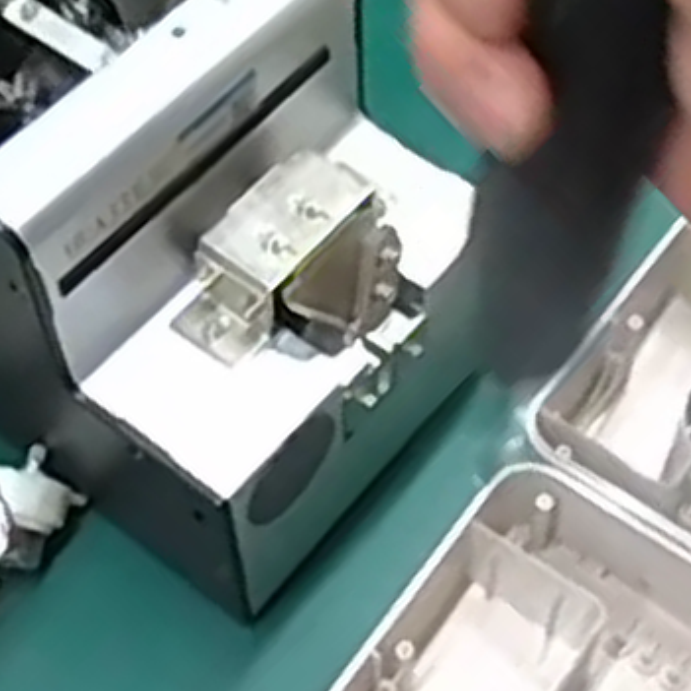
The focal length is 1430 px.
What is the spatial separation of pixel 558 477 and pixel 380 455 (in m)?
0.051

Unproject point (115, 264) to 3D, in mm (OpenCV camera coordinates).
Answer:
(-62, -22, 388)

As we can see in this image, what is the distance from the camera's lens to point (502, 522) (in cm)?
43.5

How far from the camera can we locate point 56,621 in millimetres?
431

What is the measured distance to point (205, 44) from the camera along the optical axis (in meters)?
0.365

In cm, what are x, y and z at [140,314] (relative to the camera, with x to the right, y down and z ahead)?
(-5.5, -0.9, 39.1)

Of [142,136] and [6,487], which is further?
[6,487]

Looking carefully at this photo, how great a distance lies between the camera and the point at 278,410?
38.1 cm

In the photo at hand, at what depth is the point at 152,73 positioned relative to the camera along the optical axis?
359 millimetres

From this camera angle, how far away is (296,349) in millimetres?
388

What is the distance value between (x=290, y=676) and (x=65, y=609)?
0.071 m

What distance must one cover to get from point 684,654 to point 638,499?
50 mm

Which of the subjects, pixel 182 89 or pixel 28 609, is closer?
pixel 182 89

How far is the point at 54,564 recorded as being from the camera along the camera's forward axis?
439 mm

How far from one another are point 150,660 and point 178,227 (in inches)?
5.01

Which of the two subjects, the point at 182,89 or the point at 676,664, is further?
the point at 676,664

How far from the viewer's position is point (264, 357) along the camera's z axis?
0.387m

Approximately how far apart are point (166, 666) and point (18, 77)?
180mm

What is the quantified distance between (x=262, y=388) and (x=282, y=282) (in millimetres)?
30

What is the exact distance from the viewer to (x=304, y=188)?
0.388m

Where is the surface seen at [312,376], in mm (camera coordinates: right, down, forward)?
(-9, 8, 386)
